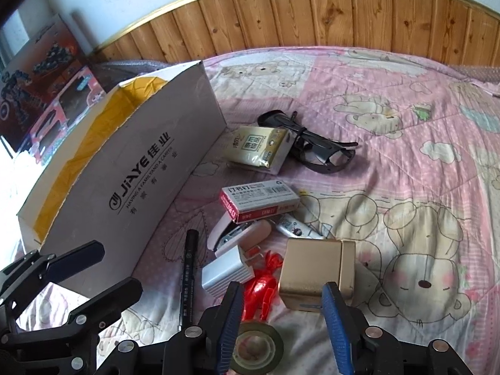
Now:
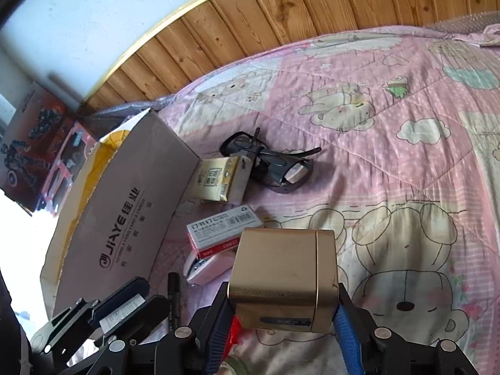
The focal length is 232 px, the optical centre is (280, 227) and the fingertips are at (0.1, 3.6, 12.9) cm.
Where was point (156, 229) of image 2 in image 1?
[172, 183]
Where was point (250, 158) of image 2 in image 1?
[293, 134]
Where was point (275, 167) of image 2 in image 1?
[319, 148]
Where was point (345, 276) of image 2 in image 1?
[379, 253]
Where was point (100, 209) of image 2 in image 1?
[127, 145]
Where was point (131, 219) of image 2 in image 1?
[154, 164]
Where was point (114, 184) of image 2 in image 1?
[147, 124]
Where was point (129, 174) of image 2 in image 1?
[165, 117]
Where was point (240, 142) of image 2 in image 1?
[281, 119]
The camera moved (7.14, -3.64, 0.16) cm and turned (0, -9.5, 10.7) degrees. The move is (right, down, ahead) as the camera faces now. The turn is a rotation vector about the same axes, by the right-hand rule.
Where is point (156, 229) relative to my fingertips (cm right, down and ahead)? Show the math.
In image 1: (172, 183)
Lens distortion: too large to triangulate
Depth by eye: about 28.1 cm
Right of the camera: about -16.8 cm
Down from the camera: about 0.3 cm
Offset = (right, down, depth) - fingertips = (-16.8, 0.3, 28.1) - (0.1, 3.6, 12.9) = (-16.9, -3.3, 15.2) cm
Would the fingertips close on that exact spot? no
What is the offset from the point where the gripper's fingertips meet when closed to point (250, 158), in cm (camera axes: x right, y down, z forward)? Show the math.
In image 1: (293, 134)
Lens distortion: small
With the camera's turn undone = (293, 134) rotated by (0, 9.5, -10.7) degrees = (314, 128)
Parallax in x = 314 - 250 = 64 px
Pixels from centre = 314 - 280 = 34 px
Depth = (focal length * move right - pixels from centre * move ahead) / parallax = (232 * 7.14 - 34 * 0.16) / 64 = (1656.48 - 5.44) / 64 = 1651.04 / 64 = 25.8 cm
Right of the camera: about -3.5 cm
Down from the camera: about -8.1 cm
Offset = (right, down, depth) - fingertips = (-3.5, -8.1, 25.8) - (0.1, 3.6, 12.9) = (-3.6, -11.7, 12.9) cm
Would the fingertips close on that exact spot? no
